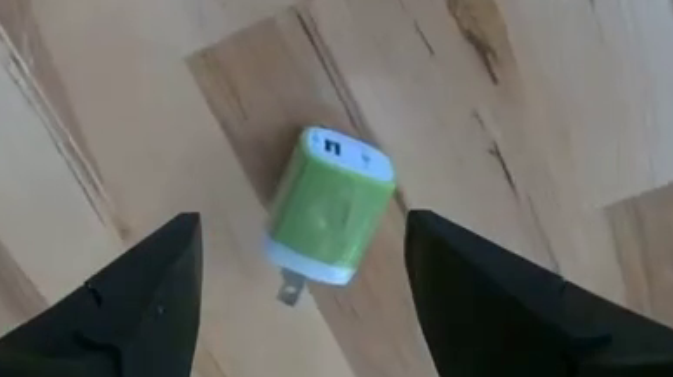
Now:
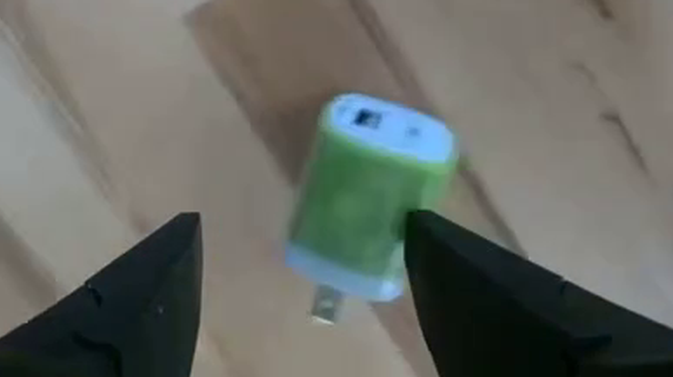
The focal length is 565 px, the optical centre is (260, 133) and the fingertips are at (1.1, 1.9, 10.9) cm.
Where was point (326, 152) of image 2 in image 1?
[305, 170]
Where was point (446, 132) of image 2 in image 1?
[386, 159]
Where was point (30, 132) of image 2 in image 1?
[26, 145]
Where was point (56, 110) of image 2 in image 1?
[56, 127]
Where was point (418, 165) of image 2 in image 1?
[373, 182]
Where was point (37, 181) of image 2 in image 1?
[26, 188]
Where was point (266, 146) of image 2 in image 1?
[242, 165]
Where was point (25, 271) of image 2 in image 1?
out of view
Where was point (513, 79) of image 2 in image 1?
[432, 122]
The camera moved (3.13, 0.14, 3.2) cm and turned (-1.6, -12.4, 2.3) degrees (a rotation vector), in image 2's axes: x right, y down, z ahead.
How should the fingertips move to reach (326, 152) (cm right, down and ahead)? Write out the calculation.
Match in image 1: (305, 170)
Lens distortion: small
Without the rotation = (305, 170) rotated by (1.6, 12.4, -2.3) degrees = (433, 151)
Shift in x = 433 − 326 = 107 px
Pixels from centre = 433 − 260 = 173 px
Depth = (focal length × move right − pixels from centre × move ahead) ÷ shift = (565 × 3.13 − 173 × 3.2) ÷ 107 = (1768.45 − 553.6) ÷ 107 = 1214.85 ÷ 107 = 11.4 cm
Right of the camera = (x − centre x) × depth ÷ focal length = (326 − 260) × 11.4 ÷ 565 = 1.3 cm
Down from the camera = (y − centre y) × depth ÷ focal length = (152 − 133) × 11.4 ÷ 565 = 0.4 cm
Offset = (right, down, depth) − fingertips = (1.3, 0.4, 11.4) − (1.1, 1.9, 10.9) = (0.2, -1.5, 0.5) cm
Is that point where the fingertips would close? maybe
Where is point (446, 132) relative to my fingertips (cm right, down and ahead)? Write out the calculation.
Match in image 1: (386, 159)
Lens distortion: small
Without the rotation = (386, 159) rotated by (1.6, 12.4, -2.3) degrees = (524, 136)
Shift in x = 524 − 446 = 78 px
Pixels from centre = 524 − 260 = 264 px
Depth = (focal length × move right − pixels from centre × move ahead) ÷ shift = (565 × 3.13 − 264 × 3.2) ÷ 78 = (1768.45 − 844.8) ÷ 78 = 923.65 ÷ 78 = 11.8 cm
Right of the camera = (x − centre x) × depth ÷ focal length = (446 − 260) × 11.8 ÷ 565 = 3.9 cm
Down from the camera = (y − centre y) × depth ÷ focal length = (132 − 133) × 11.8 ÷ 565 = 0.0 cm
Offset = (right, down, depth) − fingertips = (3.9, 0.0, 11.8) − (1.1, 1.9, 10.9) = (2.8, -1.9, 0.9) cm
Is that point where the fingertips would close? no
